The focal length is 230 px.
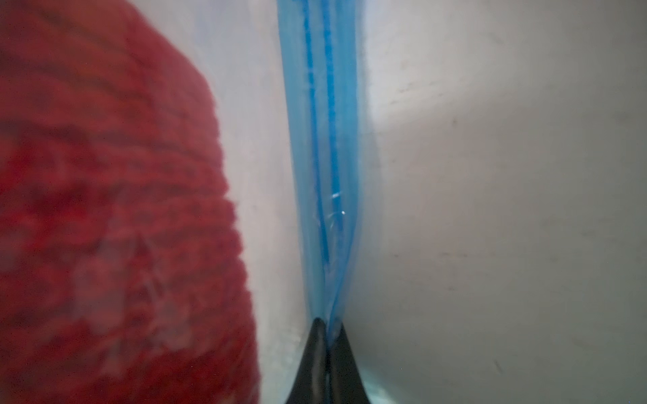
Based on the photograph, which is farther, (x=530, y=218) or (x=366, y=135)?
(x=366, y=135)

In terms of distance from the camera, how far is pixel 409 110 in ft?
0.248

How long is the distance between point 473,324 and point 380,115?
0.070 meters

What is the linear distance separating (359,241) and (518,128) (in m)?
0.058

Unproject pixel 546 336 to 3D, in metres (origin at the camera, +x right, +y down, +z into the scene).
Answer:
(0.061, 0.035, 0.062)

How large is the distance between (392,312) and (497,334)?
3.1 cm

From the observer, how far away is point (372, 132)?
0.082 m

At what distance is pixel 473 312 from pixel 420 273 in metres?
0.018

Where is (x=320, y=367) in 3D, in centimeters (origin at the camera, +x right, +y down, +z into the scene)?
(-0.1, 4.9, 7.1)

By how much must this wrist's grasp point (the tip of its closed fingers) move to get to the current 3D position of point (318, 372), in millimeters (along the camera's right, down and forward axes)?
(-2, -2, -26)

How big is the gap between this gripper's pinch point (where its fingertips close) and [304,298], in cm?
1.5

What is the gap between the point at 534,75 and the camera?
6.1 centimetres

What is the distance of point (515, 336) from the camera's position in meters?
0.065

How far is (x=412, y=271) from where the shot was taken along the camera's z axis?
0.078 meters

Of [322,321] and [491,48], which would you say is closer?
[491,48]

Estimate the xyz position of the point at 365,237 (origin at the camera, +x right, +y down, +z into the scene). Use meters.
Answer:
(0.016, 0.013, 0.086)

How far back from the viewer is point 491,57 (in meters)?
0.065

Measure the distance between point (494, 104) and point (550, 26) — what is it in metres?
0.021

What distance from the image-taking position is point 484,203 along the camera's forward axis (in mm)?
67

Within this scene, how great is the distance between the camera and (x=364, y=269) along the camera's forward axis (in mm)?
87

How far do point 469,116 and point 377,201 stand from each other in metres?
0.037

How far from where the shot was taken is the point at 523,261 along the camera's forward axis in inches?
2.50
